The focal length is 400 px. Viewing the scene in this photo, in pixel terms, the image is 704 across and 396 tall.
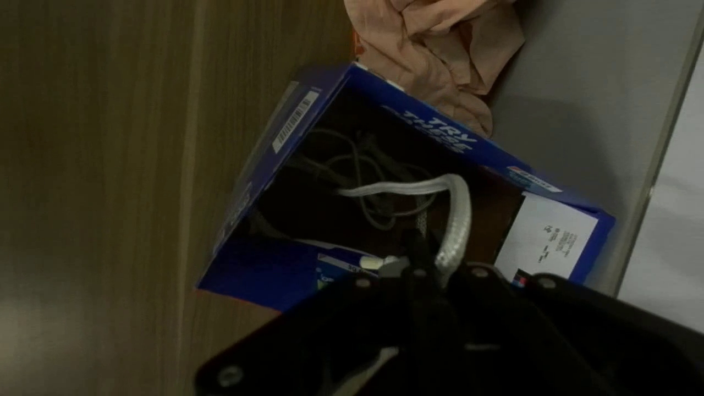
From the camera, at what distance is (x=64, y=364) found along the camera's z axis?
46.0 cm

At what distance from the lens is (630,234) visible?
0.336 meters

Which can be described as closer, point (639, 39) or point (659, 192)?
point (659, 192)

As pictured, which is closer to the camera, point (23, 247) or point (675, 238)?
point (675, 238)

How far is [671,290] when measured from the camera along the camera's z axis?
11.96 inches

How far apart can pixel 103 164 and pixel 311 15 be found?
265 millimetres

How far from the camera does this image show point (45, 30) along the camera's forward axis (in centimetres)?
37.1

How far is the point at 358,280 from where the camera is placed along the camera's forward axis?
0.395 ft

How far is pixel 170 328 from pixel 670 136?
1.742ft

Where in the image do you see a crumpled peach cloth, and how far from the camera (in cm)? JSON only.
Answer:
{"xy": [440, 55], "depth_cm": 43.8}

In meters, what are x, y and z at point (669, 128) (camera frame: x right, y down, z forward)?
(0.246, -0.056, 0.315)

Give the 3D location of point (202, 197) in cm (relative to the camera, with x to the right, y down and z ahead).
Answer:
(-16.7, -0.4, 44.7)

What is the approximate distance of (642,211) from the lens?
32.8cm

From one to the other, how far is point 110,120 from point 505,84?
449 mm

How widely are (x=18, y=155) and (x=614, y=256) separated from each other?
0.558 meters

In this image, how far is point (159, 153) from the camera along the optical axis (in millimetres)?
423

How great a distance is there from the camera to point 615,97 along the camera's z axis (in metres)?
0.362

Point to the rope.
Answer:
[460, 220]

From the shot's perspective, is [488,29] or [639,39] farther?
[488,29]
